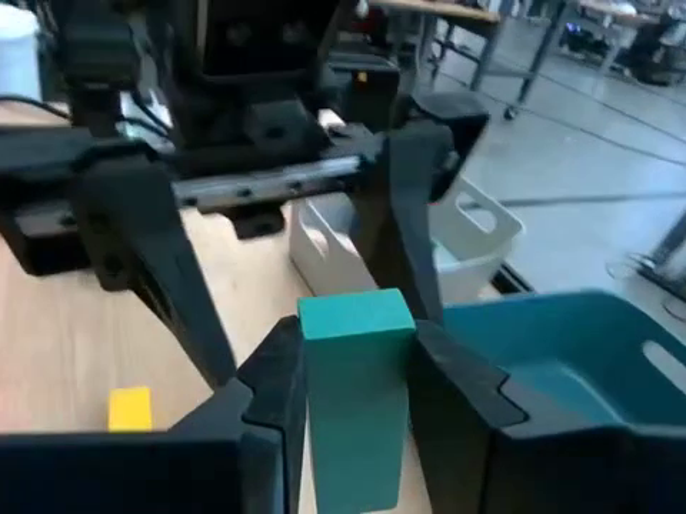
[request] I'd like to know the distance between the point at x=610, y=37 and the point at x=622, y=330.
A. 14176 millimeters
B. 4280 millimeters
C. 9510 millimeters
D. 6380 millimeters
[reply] D
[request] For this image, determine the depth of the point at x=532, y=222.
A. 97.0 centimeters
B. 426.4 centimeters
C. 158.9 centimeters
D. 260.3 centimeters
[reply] D
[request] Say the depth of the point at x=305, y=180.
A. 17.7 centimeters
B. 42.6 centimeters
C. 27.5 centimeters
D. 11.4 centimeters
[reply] A
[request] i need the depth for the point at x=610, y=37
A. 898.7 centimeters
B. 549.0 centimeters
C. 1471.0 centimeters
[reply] B
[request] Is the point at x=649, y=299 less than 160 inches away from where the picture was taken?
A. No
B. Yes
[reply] B
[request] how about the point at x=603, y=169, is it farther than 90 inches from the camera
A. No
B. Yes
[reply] B
